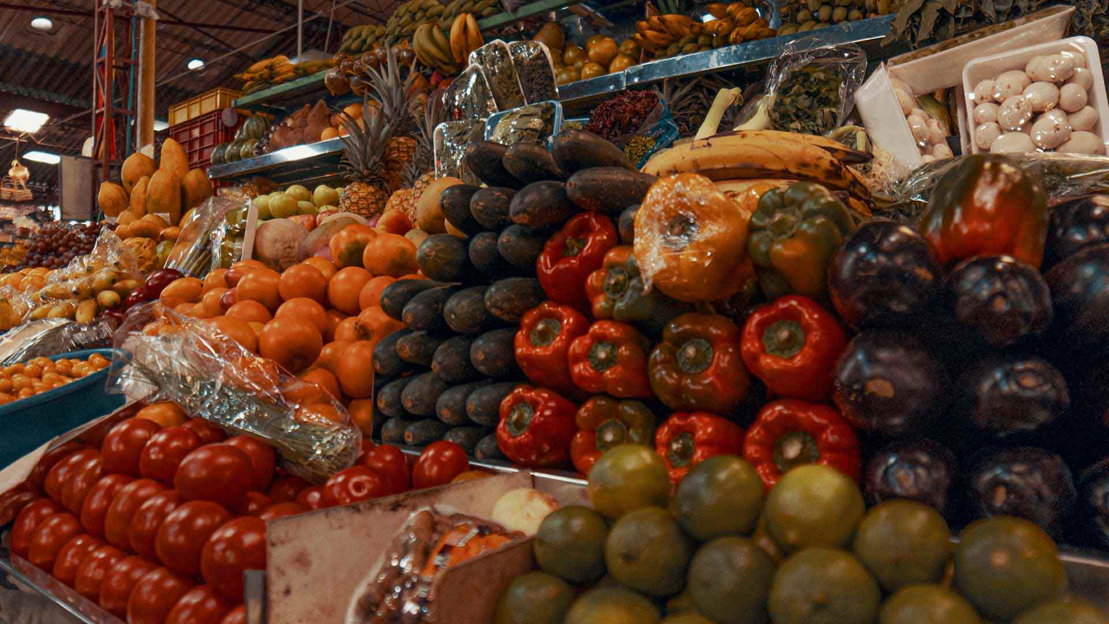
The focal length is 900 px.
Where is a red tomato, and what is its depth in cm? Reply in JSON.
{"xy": [234, 555], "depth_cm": 73.9}
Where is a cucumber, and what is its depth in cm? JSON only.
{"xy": [608, 188], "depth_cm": 84.5}
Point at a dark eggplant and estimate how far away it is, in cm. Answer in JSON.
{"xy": [888, 383], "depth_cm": 61.5}
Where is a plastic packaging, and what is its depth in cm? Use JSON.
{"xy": [233, 389], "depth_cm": 99.3}
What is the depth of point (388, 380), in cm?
105.6
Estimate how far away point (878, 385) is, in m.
0.619
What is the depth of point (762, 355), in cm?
70.3
